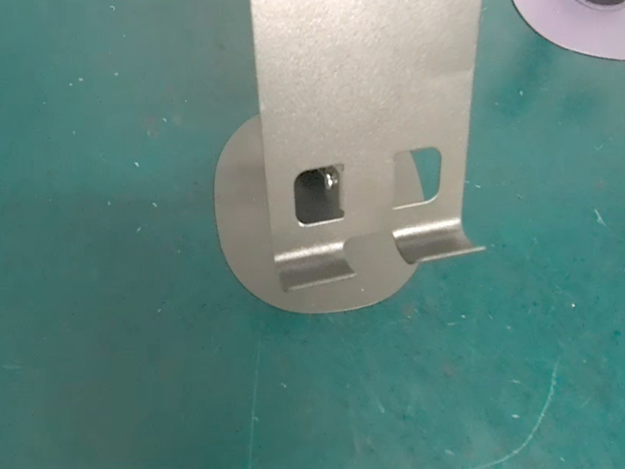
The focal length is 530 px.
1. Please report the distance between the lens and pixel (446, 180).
The distance from the camera to pixel (446, 180) is 159 mm.
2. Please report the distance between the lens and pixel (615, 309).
The distance from the camera to pixel (615, 309) is 214 mm.
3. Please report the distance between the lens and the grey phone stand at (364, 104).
The distance from the camera to the grey phone stand at (364, 104) is 141 mm.
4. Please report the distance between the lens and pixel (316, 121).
The distance from the camera to pixel (316, 121) is 138 mm.
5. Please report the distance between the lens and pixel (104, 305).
The distance from the camera to pixel (104, 305) is 189 mm.
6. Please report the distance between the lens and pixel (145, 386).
The distance from the camera to pixel (145, 386) is 182 mm.
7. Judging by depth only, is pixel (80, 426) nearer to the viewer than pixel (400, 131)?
no
